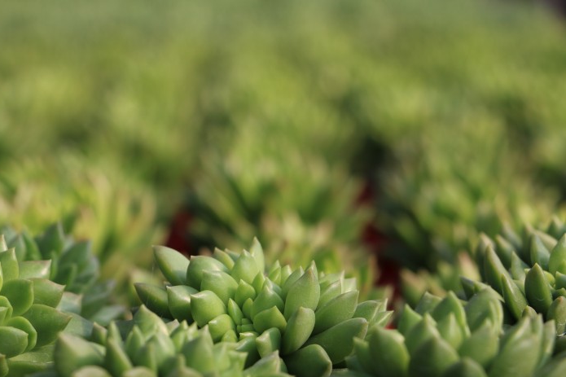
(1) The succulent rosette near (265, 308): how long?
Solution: 0.088 m
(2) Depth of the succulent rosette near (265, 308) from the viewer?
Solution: 0.378 m
